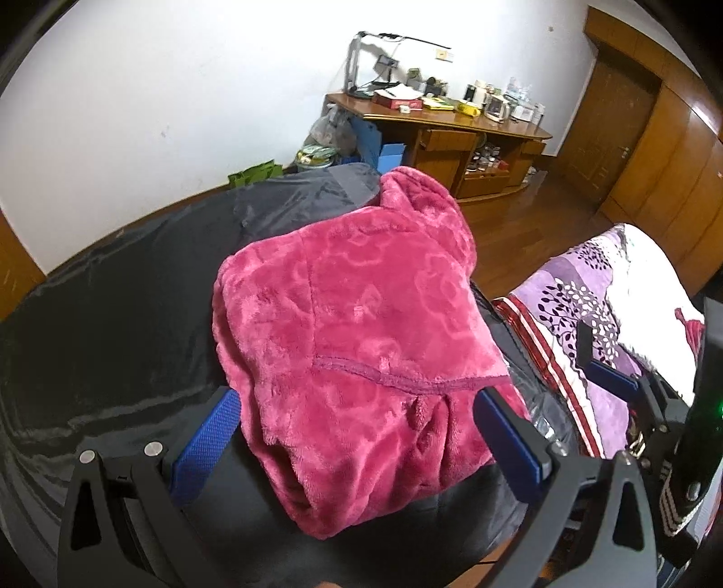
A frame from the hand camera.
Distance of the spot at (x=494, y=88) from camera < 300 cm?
Yes.

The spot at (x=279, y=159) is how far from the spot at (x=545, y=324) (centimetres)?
167.6 cm.

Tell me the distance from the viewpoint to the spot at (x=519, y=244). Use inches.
65.4 in.

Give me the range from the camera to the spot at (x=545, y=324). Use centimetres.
68.1 cm.

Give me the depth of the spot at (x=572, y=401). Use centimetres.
57.4 cm.

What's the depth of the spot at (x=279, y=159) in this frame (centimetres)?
153.9 cm.

